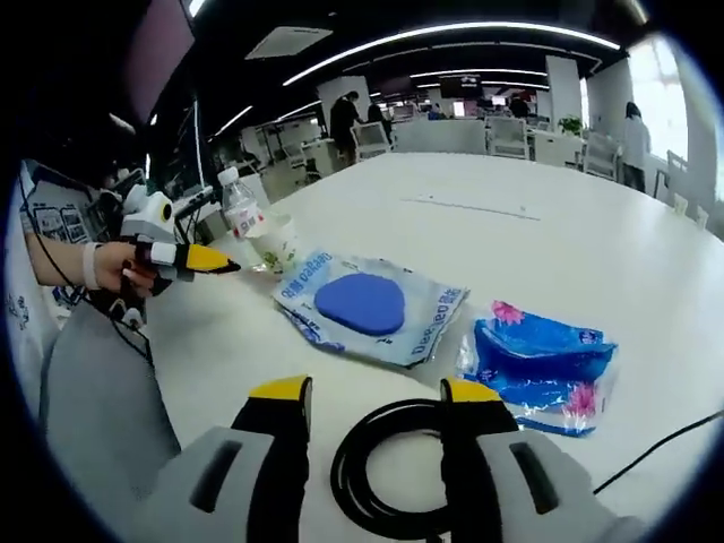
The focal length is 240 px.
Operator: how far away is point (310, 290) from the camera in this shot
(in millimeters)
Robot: Approximately 287 millimeters
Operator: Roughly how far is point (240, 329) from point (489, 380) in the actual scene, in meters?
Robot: Approximately 0.284 meters
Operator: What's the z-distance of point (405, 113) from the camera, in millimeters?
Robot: Approximately 3025 millimeters
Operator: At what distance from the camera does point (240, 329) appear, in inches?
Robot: Approximately 10.5 inches
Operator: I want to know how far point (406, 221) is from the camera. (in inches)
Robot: Approximately 16.6 inches
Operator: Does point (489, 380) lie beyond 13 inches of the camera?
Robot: No
